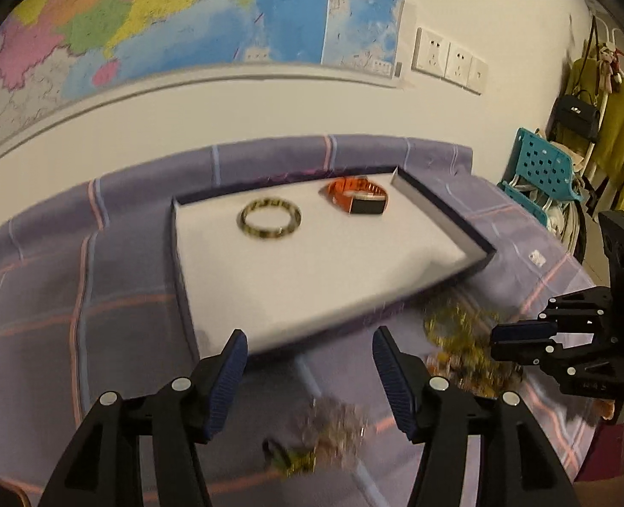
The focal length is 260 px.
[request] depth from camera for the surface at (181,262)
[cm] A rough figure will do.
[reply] 21 centimetres.
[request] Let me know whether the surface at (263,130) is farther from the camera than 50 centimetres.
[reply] Nope.
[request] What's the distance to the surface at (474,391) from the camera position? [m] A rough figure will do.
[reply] 0.14 metres.
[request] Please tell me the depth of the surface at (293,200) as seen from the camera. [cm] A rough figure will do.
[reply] 30 centimetres.
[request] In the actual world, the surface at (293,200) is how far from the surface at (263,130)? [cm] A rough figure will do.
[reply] 13 centimetres.
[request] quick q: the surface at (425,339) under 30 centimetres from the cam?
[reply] Yep.
